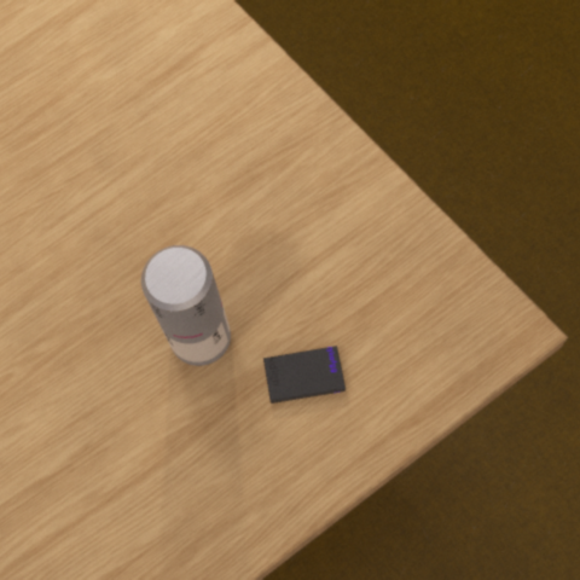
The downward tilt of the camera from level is 67 degrees.
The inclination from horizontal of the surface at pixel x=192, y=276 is 0 degrees.
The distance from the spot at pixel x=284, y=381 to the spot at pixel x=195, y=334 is 9.7 centimeters.
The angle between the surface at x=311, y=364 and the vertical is 90 degrees.
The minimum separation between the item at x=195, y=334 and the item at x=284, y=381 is 3.2 centimeters.
